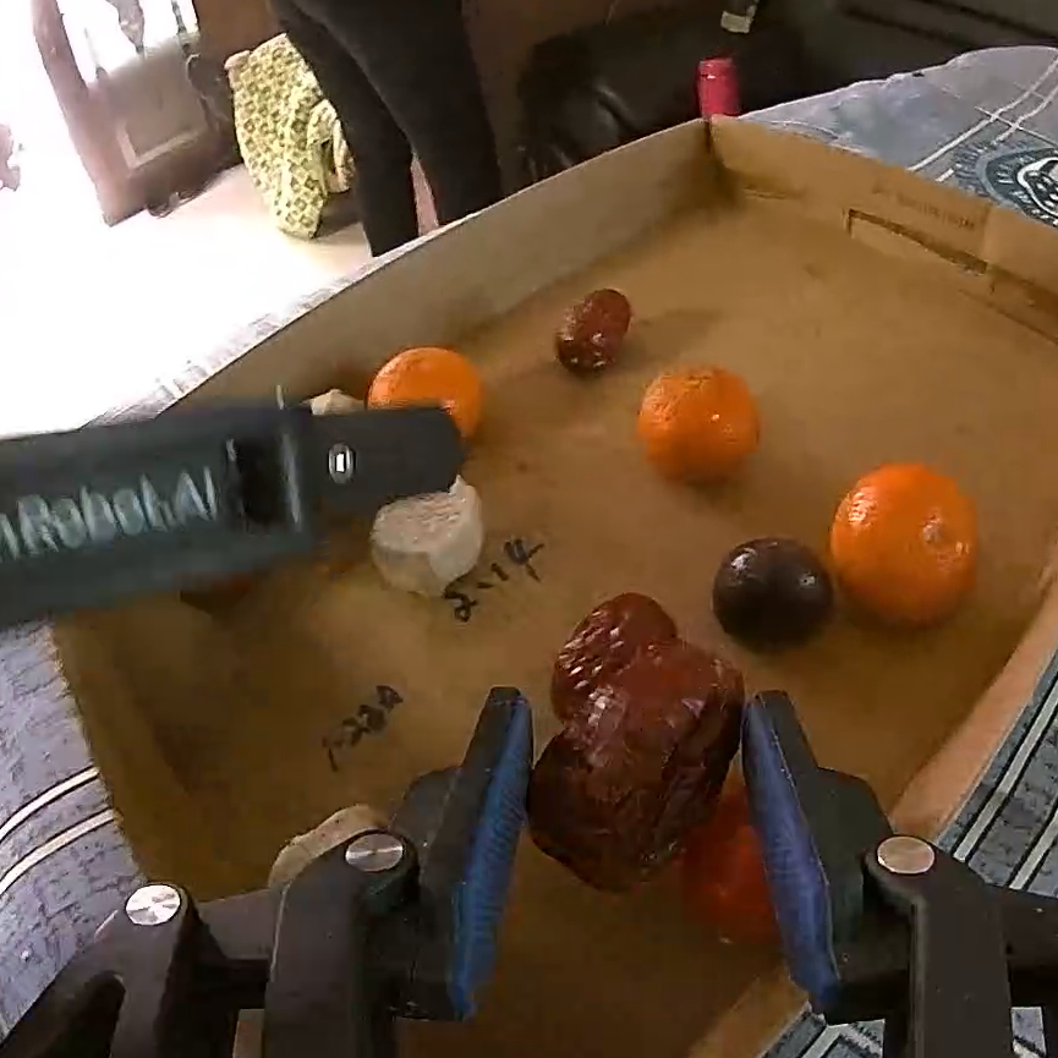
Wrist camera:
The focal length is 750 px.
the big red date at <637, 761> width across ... 1.0 in.
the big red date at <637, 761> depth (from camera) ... 4.2 in.
